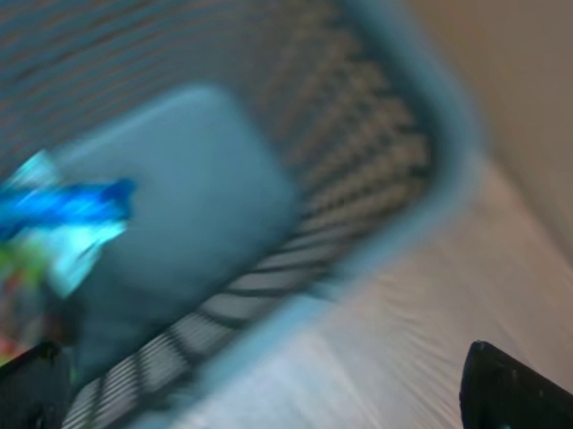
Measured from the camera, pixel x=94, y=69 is 394 mm away.
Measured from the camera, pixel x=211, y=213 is 501 mm away.
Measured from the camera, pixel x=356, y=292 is 561 mm away.
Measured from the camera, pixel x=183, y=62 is 478 mm away.
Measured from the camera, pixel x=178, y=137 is 512 mm away.
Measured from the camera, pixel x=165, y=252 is 478 mm away.
